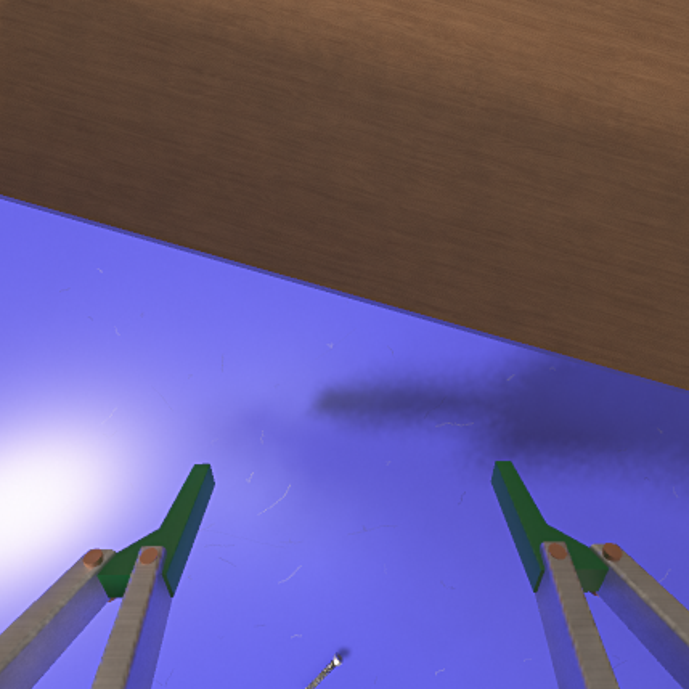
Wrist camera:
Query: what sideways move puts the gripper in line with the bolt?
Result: Around 1.4 centimeters to the left.
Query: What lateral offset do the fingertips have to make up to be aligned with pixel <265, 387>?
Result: 3.9 centimeters to the left, roughly.
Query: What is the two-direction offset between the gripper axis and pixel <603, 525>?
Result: Just 11.1 centimeters to the right and 4.8 centimeters down.
